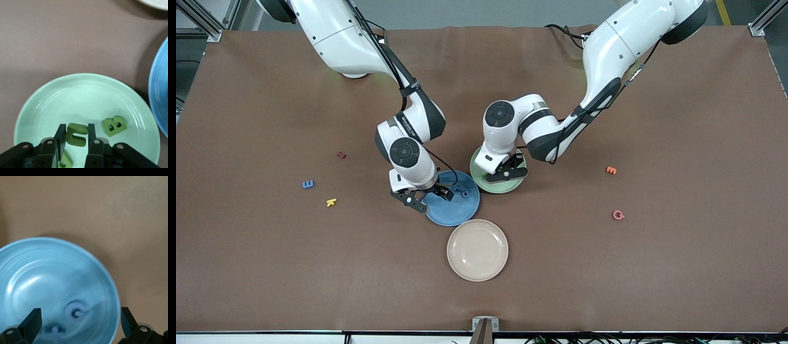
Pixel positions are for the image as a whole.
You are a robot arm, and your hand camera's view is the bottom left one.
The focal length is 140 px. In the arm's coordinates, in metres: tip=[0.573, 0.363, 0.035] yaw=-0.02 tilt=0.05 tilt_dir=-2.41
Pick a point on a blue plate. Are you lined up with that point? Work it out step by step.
Blue plate: pixel (19, 267)
Spot straight below the gripper: (83, 297)
Offset right in the picture ≈ -0.089 m
Offset up in the picture ≈ 0.047 m
Picture right, in the arm's axes = (cos(yaw), sin(yaw)) = (cos(-0.02), sin(-0.02)) = (1.000, -0.020)
Picture up, in the arm's axes = (-sin(yaw), cos(yaw)) = (0.020, 1.000)
Move = offset right × picture right + offset up × picture up = -0.089 × (1.000, -0.020) + 0.047 × (0.020, 1.000) = (-0.088, 0.049) m
Goal = tip + move = (0.573, 0.363) + (-0.088, 0.049) = (0.485, 0.412) m
Length of the move = √((-0.088)² + 0.049²) = 0.101 m
Lined up (within 0.02 m)? 0.101 ≥ 0.02, so no
